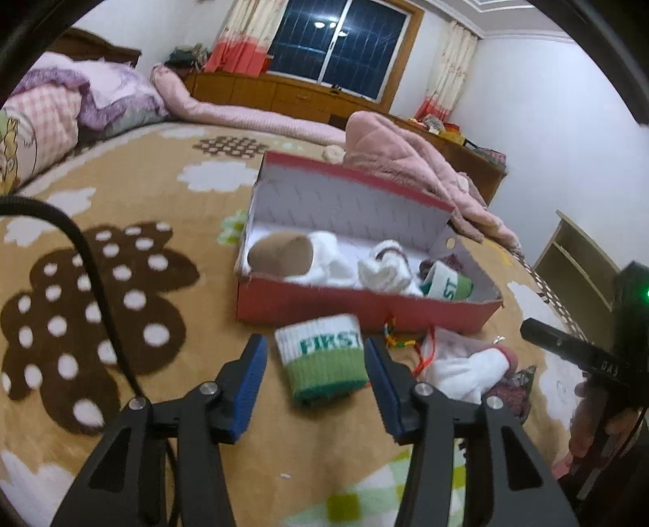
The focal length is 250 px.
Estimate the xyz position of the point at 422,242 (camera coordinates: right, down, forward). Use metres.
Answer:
(0.169, -0.054, 0.358)

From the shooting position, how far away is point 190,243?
0.789 feet

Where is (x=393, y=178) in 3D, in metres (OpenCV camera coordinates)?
(0.158, -0.197, 0.451)

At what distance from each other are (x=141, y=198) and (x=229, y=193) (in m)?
0.143

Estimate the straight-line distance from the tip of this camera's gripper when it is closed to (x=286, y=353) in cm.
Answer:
3.2

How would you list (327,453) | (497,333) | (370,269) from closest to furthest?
(327,453), (370,269), (497,333)

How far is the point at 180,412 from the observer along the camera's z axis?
0.203 ft

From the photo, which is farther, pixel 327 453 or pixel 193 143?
pixel 193 143

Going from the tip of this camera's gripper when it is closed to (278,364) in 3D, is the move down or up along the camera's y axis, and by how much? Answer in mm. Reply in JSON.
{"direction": "down", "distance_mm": 26}

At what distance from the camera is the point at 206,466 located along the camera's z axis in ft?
0.148

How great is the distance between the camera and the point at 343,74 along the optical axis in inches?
81.04

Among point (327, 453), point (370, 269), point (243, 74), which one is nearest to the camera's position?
point (327, 453)

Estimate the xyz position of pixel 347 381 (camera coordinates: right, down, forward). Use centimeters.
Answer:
(2.0, 6.1, 13.5)

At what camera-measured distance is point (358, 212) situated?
315 millimetres

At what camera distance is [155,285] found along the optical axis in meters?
0.184

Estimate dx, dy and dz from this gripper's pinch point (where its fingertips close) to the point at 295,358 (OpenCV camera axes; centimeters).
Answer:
(-1.1, 1.6, 1.8)

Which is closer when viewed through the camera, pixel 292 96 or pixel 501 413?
pixel 501 413

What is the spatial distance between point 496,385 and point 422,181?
1.372ft

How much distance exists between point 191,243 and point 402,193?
0.265 metres

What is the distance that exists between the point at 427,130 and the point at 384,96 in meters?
0.703

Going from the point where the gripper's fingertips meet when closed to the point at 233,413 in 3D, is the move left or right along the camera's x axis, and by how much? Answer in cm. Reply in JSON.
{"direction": "left", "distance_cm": 2.6}

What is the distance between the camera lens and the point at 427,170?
1.498ft

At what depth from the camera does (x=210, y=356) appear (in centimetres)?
15.3

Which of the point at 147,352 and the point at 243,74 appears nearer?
the point at 147,352

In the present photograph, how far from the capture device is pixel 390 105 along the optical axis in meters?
2.159

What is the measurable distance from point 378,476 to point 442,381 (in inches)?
3.23

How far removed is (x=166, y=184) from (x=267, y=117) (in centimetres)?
85.2
